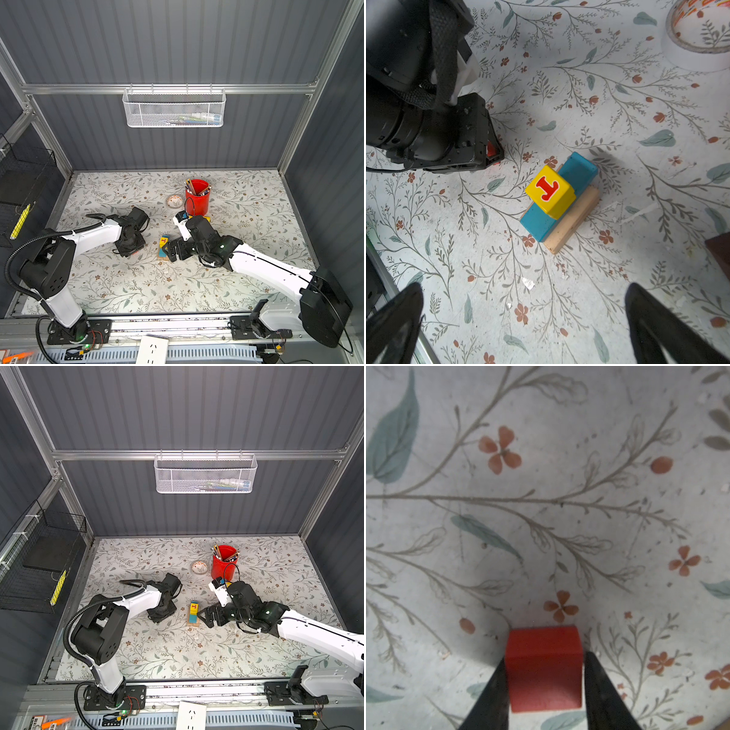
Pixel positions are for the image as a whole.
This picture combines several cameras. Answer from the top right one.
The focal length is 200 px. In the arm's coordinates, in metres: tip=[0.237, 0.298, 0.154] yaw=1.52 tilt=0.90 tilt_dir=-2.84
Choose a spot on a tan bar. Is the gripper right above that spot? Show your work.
Tan bar: pixel (575, 217)
Where the gripper would land: (574, 273)
Gap right in the image ≈ 0.010 m
Gap up in the image ≈ 0.051 m
Image right, in the arm's axes = (cos(yaw), sin(yaw)) = (cos(1.52), sin(1.52)) = (0.051, 0.999)
Image up, in the arm's axes = (-sin(yaw), cos(yaw)) = (-0.999, 0.051)
Move = gap right · image right + gap up · image up = 0.010 · (0.051, 0.999) + 0.051 · (-0.999, 0.051) = (-0.050, 0.013) m
New position = tip + move = (0.237, 0.298) + (-0.050, 0.013) = (0.187, 0.311) m
Distance to move = √((-0.050)² + 0.013²) = 0.052 m
Lined up (within 0.02 m)? 0.052 ≥ 0.02, so no
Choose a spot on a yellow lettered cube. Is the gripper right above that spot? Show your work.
Yellow lettered cube: pixel (550, 191)
Where the gripper would land: (574, 273)
Gap right in the image ≈ 0.000 m
Gap up in the image ≈ 0.062 m
Image right, in the arm's axes = (cos(yaw), sin(yaw)) = (cos(1.52), sin(1.52)) = (0.051, 0.999)
Image up, in the arm's axes = (-sin(yaw), cos(yaw)) = (-0.999, 0.051)
Move = gap right · image right + gap up · image up = 0.000 · (0.051, 0.999) + 0.062 · (-0.999, 0.051) = (-0.062, 0.003) m
New position = tip + move = (0.237, 0.298) + (-0.062, 0.003) = (0.175, 0.301) m
Distance to move = √((-0.062)² + 0.003²) = 0.062 m
Lined up (within 0.02 m)? 0.062 ≥ 0.02, so no
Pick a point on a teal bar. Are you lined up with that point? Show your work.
Teal bar: pixel (578, 172)
Where the gripper would land: (574, 273)
Gap right in the image ≈ 0.020 m
Gap up in the image ≈ 0.088 m
Image right, in the arm's axes = (cos(yaw), sin(yaw)) = (cos(1.52), sin(1.52)) = (0.051, 0.999)
Image up, in the arm's axes = (-sin(yaw), cos(yaw)) = (-0.999, 0.051)
Move = gap right · image right + gap up · image up = 0.020 · (0.051, 0.999) + 0.088 · (-0.999, 0.051) = (-0.087, 0.024) m
New position = tip + move = (0.237, 0.298) + (-0.087, 0.024) = (0.150, 0.322) m
Distance to move = √((-0.087)² + 0.024²) = 0.090 m
Lined up (within 0.02 m)? 0.090 ≥ 0.02, so no
